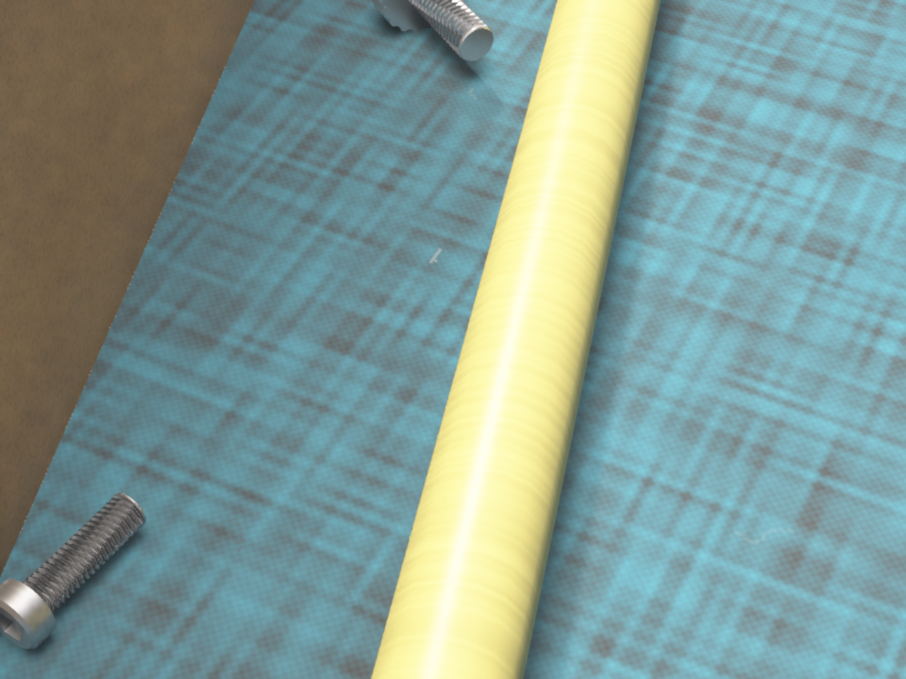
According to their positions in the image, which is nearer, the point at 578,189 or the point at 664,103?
the point at 578,189

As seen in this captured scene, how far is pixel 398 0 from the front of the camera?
0.425 meters

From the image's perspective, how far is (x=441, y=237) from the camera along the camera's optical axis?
382 millimetres

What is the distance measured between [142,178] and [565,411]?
0.369ft

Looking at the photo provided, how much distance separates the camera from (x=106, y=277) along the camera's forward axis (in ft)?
1.164

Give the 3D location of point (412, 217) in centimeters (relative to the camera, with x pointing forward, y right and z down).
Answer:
(38.6, -0.9, -2.8)

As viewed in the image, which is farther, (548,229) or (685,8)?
(685,8)

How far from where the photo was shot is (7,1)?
0.286m

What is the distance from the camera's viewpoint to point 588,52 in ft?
1.270

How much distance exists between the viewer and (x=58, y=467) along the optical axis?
33.5 cm

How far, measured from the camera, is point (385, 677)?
0.907 feet

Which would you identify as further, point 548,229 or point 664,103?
point 664,103

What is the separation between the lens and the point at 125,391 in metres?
0.349

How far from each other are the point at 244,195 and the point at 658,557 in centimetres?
13.4

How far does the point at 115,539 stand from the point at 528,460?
0.077 meters

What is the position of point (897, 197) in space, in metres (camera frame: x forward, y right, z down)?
(0.392, 0.102, -0.032)

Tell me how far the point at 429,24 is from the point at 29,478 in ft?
0.525

